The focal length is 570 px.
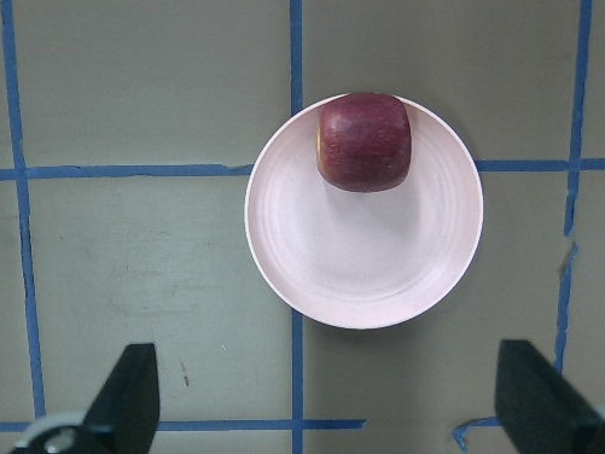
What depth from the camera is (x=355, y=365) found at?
521 mm

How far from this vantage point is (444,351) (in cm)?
52.1

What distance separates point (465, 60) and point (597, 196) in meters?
0.166

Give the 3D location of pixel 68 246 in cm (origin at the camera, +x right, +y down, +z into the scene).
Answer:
(-20.7, 1.8, 49.4)

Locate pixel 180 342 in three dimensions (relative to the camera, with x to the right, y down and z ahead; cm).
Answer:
(-11.1, 10.5, 51.2)

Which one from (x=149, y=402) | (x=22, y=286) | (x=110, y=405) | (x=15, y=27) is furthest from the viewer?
(x=22, y=286)

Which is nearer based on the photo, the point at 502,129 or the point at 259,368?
the point at 502,129

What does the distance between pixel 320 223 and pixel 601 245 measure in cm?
25.1

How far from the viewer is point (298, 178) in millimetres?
482

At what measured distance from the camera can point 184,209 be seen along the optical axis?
0.491 metres

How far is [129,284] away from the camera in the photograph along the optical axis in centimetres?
50.1

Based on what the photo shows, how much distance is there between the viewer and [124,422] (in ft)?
0.384

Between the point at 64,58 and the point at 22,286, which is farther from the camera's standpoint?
the point at 22,286

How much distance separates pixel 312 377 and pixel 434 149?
23.2 centimetres

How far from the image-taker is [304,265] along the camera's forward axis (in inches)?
19.41

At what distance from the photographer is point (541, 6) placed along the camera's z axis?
471 mm

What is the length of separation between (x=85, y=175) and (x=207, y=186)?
0.106m

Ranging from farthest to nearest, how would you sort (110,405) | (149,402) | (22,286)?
(22,286), (149,402), (110,405)

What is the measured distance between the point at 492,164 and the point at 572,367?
8.06 inches

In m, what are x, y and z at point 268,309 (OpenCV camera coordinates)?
(-0.031, 0.074, 0.509)

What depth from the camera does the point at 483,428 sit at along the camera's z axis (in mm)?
535

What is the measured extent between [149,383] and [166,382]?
40.6 centimetres

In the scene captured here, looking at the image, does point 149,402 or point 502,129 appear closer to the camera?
point 149,402
